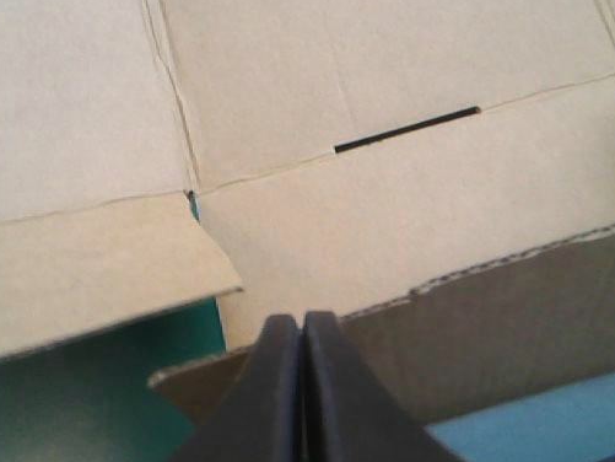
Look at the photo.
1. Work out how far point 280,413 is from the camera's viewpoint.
Approx. 3.3 inches
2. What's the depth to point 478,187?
Approx. 9.0 inches
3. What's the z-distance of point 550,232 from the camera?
Approx. 8.8 inches
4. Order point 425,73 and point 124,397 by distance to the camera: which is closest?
Point 124,397
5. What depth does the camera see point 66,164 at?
Approx. 9.0 inches
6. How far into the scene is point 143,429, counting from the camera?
Approx. 8.0 inches
